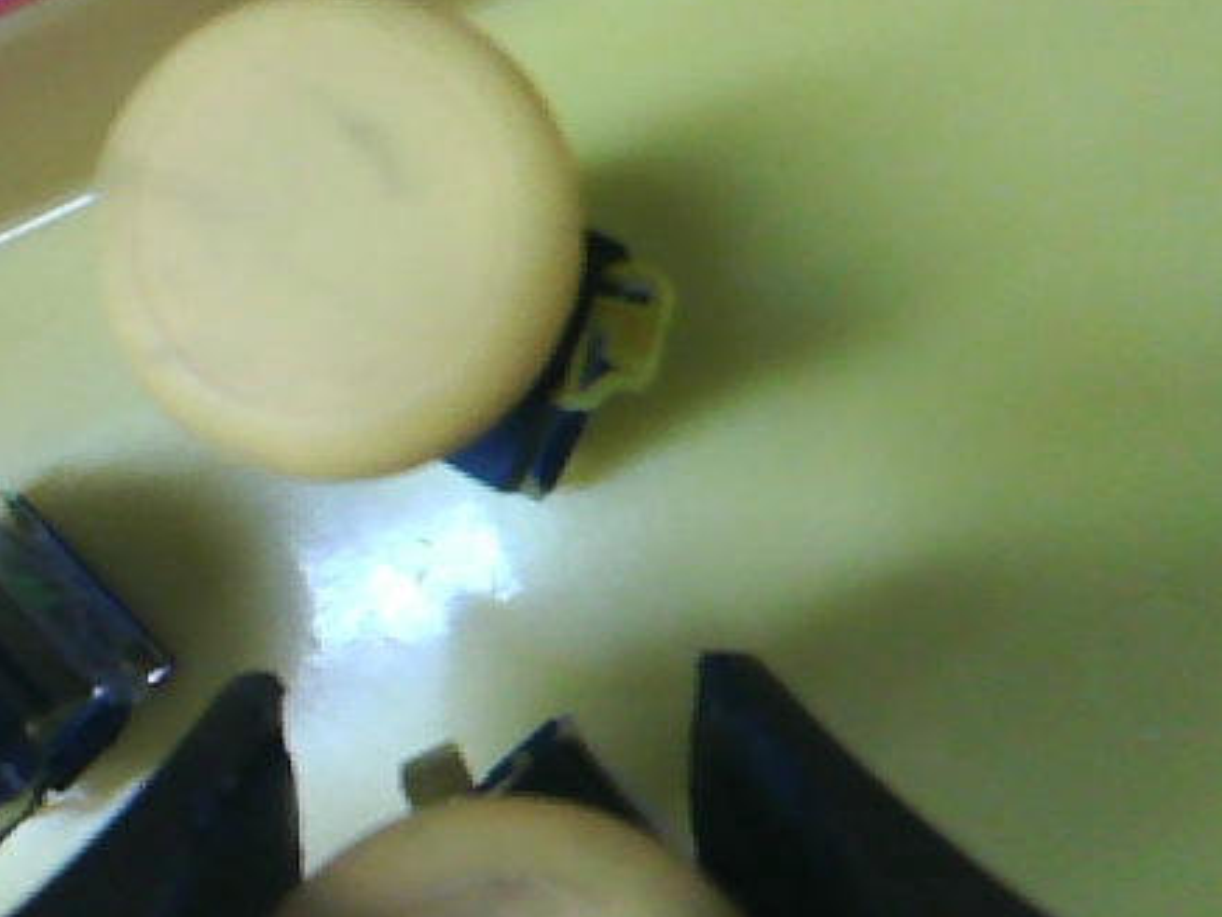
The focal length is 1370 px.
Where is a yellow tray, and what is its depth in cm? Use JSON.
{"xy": [971, 74], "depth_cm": 17.3}
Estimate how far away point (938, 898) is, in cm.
7.7
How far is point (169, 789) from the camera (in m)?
0.09
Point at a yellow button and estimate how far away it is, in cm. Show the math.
Position in the image: (342, 261)
Opposite edges: (107, 244), (579, 220)
Apparent span = √((579 − 107)² + (244 − 220)²) = 473 px
Physical span ≈ 3.6 cm
Distance = focal length × physical span ÷ apparent span = 1370 × 3.6 ÷ 473 = 10.4 cm
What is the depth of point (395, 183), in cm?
10.3
